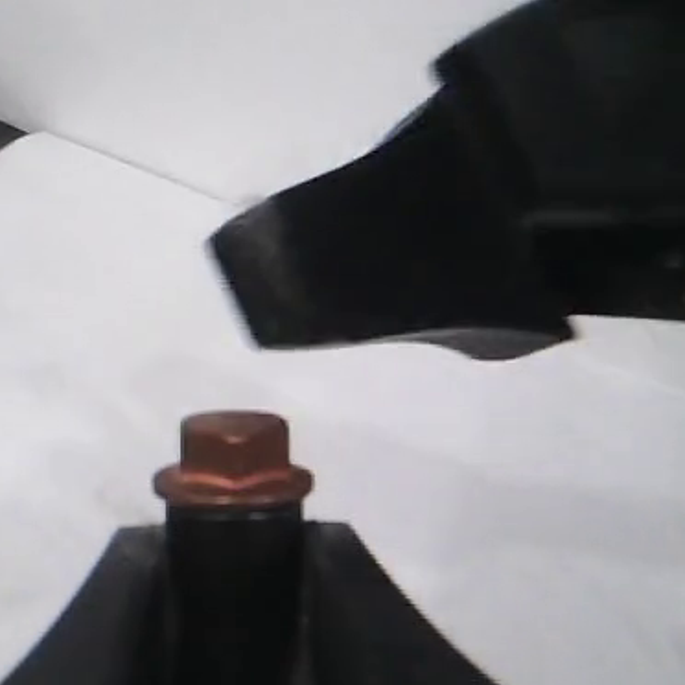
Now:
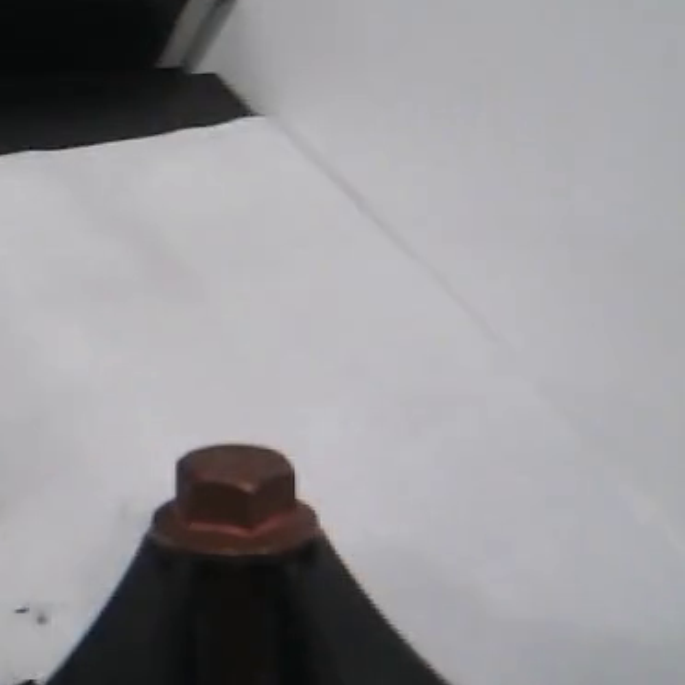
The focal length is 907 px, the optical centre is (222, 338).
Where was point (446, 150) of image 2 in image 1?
[206, 88]
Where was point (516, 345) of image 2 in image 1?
hidden
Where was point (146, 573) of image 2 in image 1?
on the gripper
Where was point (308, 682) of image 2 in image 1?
on the gripper
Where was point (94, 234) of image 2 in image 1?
out of view
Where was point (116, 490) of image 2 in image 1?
out of view
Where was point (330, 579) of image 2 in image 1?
on the gripper
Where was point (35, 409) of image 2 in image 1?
out of view
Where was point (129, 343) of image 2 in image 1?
out of view
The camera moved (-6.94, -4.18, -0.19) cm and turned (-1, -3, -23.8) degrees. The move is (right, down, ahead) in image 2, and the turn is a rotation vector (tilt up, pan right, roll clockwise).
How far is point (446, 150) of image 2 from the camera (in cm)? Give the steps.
In image 1: (206, 88)
Lens distortion: small
Without the rotation = (206, 88) rotated by (1, 3, 23.8) degrees = (359, 95)
Shift in x = 359 − 446 = -87 px
Pixels from centre = 359 − 222 = 137 px
Depth = (focal length × move right − pixels from centre × move ahead) ÷ shift = (907 × (-6.94) − 137 × (-0.19)) ÷ (-87) = (-6294.58 − (-26.03)) ÷ (-87) = -6268.55 ÷ (-87) = 72.1 cm
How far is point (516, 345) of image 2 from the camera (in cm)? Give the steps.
In image 1: hidden, so can't triangulate
Depth by eye ≈ 72.1 cm
